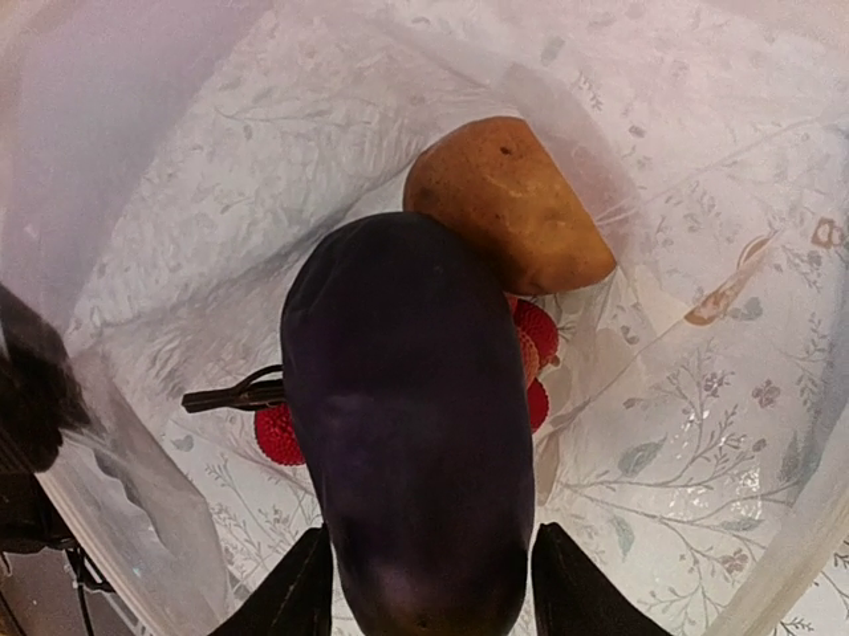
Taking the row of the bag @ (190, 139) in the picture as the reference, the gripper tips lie below it.
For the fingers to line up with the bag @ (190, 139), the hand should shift 237mm to the left.
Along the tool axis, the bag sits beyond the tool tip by 367mm.
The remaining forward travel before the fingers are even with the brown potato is 94mm.
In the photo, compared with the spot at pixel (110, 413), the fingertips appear lower.
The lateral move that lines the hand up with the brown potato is 20mm to the right.
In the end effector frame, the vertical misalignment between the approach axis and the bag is 82mm up.
